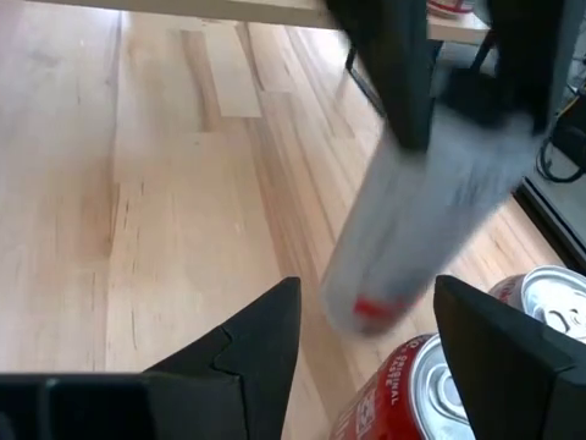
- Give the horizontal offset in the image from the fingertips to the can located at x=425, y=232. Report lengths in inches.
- right 0.7 in
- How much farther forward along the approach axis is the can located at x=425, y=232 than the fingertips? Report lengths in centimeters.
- 2.2 cm
